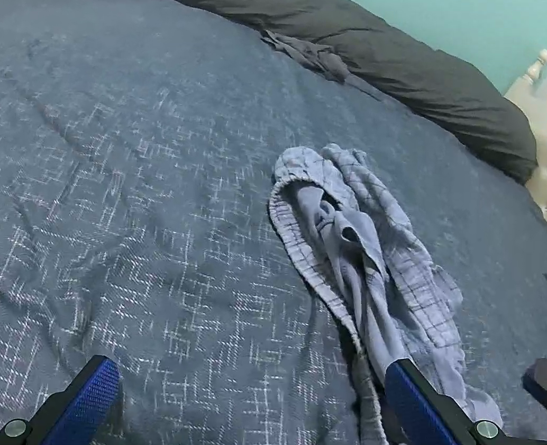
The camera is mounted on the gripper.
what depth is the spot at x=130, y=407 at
About 11.9 centimetres.

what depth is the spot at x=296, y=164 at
About 25.2 centimetres.

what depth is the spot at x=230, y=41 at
About 52.0 centimetres.

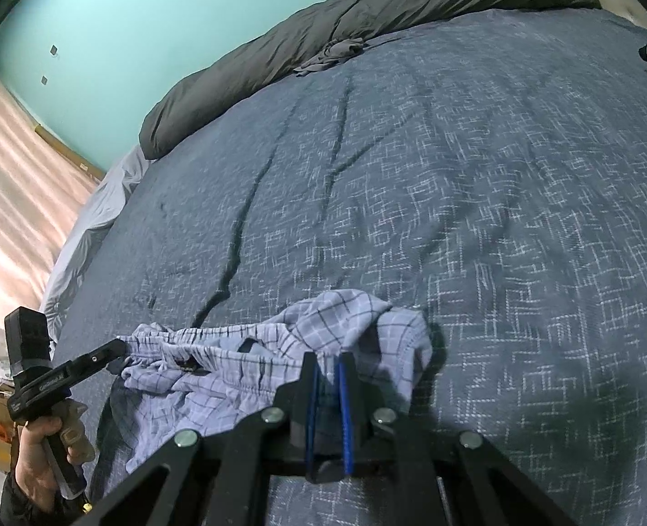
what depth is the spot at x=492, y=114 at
About 20.4 centimetres.

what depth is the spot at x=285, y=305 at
About 20.0 centimetres.

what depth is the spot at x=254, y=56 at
About 69.3 centimetres.

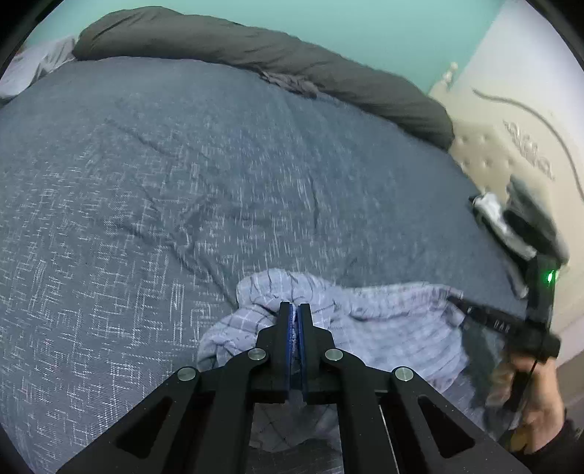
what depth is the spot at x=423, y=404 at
About 5.1 centimetres.

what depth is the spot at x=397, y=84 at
About 78.7 centimetres.

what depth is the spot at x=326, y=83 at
About 70.4 centimetres.

